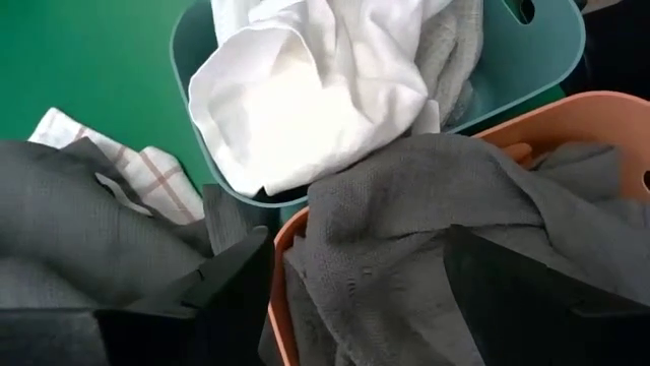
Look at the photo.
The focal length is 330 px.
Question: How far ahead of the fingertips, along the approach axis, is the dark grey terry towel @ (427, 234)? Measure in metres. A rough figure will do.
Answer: About 0.07 metres.

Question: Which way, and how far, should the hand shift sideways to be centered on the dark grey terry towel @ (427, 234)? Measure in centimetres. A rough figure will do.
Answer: Right by 5 centimetres.

